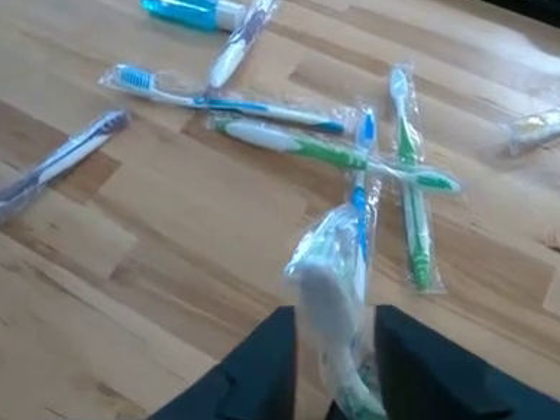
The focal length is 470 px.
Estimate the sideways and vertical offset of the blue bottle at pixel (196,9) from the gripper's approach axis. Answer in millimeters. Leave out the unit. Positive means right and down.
-100, -102
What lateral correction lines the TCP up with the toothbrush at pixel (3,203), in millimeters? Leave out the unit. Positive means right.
-216
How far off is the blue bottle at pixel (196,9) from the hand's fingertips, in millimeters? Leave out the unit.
381
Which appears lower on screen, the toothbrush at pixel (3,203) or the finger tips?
the finger tips
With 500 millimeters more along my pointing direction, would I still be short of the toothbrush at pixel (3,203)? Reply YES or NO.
NO
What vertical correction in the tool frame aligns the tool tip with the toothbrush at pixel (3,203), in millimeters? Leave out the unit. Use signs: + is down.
33
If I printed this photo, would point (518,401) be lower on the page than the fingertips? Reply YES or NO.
YES
